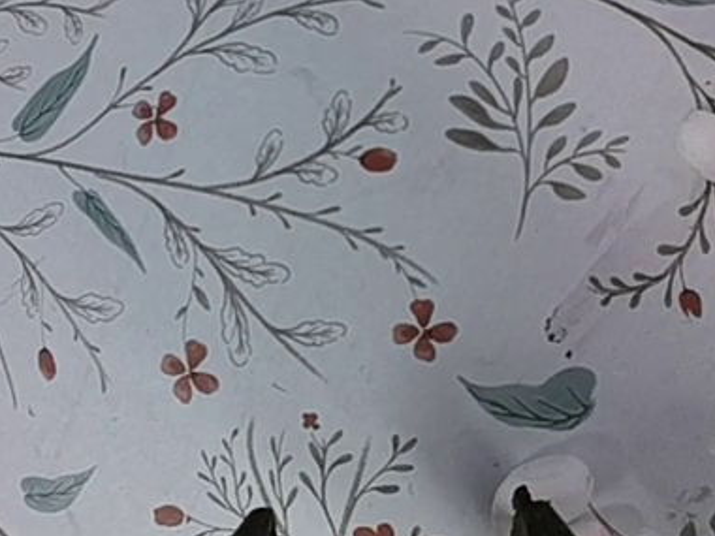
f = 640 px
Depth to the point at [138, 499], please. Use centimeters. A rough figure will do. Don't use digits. fourteen centimetres
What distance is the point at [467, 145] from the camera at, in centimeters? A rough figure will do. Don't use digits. fourteen centimetres
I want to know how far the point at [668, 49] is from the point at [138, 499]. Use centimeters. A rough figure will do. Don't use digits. sixteen centimetres
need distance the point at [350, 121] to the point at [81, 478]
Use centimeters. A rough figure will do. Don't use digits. eleven centimetres
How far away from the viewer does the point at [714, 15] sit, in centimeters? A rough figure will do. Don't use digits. thirteen centimetres
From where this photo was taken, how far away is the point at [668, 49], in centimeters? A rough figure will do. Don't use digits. thirteen centimetres
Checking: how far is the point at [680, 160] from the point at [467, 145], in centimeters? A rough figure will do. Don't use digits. five centimetres
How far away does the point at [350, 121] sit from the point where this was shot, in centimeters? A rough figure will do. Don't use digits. fourteen centimetres
